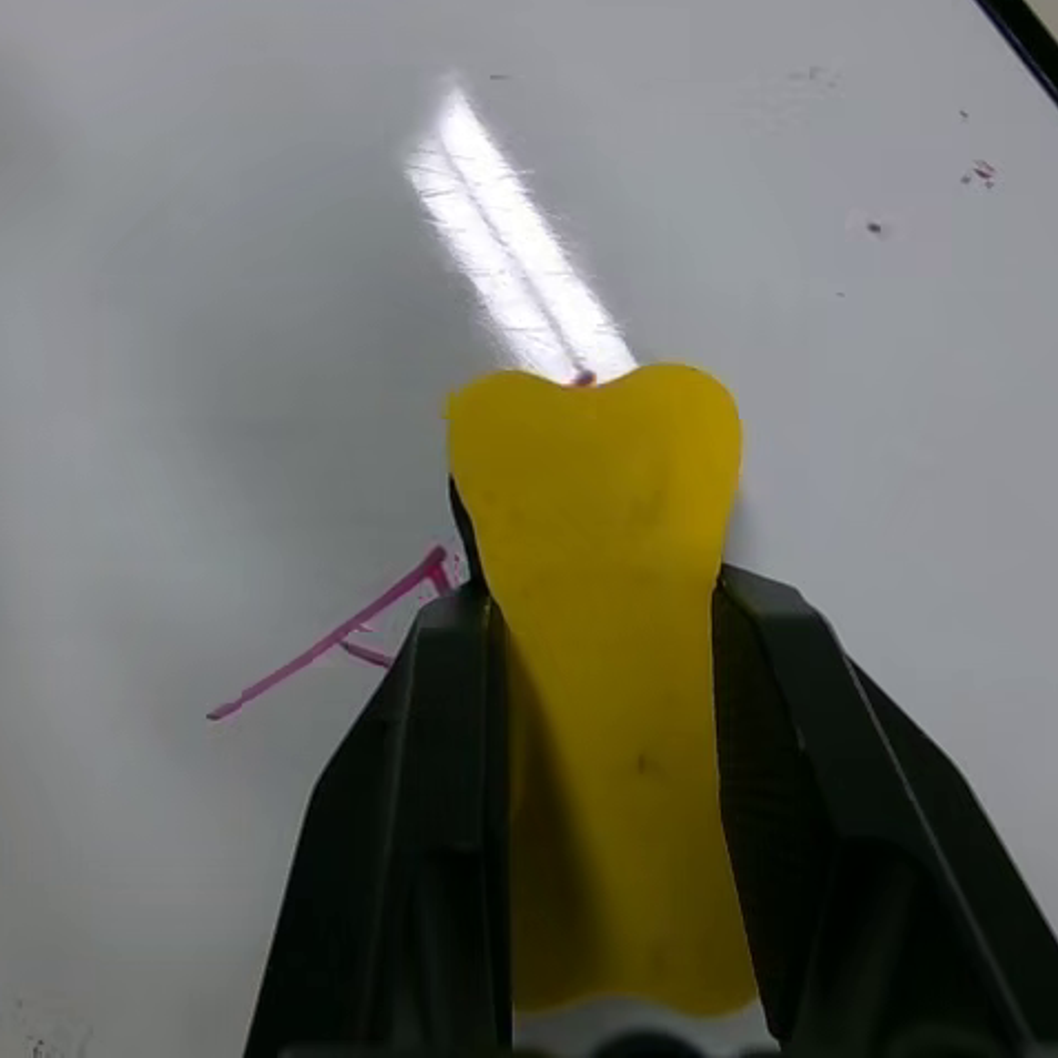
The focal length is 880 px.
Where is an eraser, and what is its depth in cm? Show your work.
Position in the image: (606, 659)
Endpoints: (591, 386), (624, 995)
Span in the image = sqrt((624 - 591)^2 + (995 - 386)^2) = 610 px
Real span ≈ 6.4 cm
Distance from the camera = focal length * real span / span in the image = 880 * 6.4 / 610 = 9.2 cm
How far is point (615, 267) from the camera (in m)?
0.123
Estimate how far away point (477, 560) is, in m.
0.098
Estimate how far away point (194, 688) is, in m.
0.121
